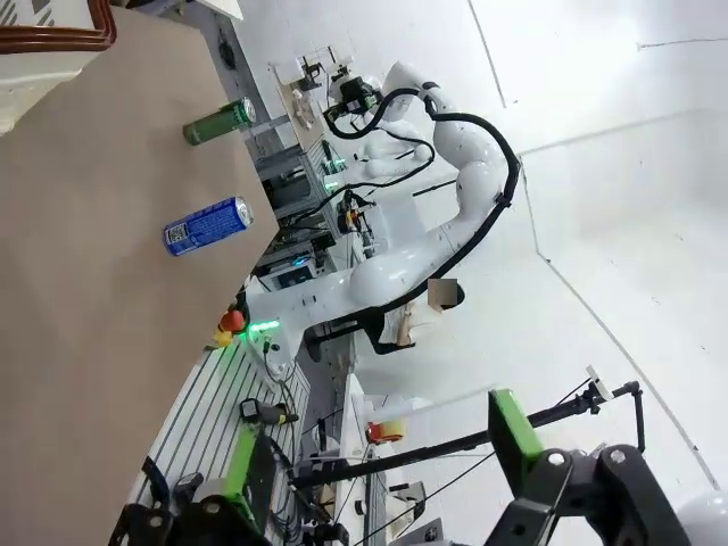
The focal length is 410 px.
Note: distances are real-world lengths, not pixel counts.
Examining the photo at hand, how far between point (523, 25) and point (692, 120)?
8.440 feet

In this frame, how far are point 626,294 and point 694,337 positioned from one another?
35.76 inches

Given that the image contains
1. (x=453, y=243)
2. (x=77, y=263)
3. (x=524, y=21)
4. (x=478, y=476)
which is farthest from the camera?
(x=524, y=21)

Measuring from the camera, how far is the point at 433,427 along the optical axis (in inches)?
120.96

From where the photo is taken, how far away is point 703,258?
321.5 centimetres

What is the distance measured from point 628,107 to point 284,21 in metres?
3.909

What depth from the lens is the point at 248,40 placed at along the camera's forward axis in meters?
3.676

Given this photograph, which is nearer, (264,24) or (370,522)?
(370,522)

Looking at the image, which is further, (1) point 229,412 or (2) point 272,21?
(2) point 272,21

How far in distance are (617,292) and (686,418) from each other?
5.318ft

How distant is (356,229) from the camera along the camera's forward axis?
8.913 ft

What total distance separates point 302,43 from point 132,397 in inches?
163.06

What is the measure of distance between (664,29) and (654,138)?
141.3 cm

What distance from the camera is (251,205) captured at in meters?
1.145

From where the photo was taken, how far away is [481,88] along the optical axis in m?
3.811

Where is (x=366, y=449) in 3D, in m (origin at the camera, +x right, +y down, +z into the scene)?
(0.030, 0.525, 1.222)

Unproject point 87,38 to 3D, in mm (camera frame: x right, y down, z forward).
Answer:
(-170, -154, 187)

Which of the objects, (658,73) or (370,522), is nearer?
(370,522)

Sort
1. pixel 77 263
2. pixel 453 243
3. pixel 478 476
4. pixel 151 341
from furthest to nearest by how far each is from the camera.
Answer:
pixel 478 476 > pixel 453 243 > pixel 151 341 > pixel 77 263

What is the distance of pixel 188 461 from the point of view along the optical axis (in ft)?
2.228

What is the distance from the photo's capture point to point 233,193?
1.023 metres

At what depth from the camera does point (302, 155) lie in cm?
238.3

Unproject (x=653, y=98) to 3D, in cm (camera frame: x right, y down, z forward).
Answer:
(349.3, -216.7, 362.0)
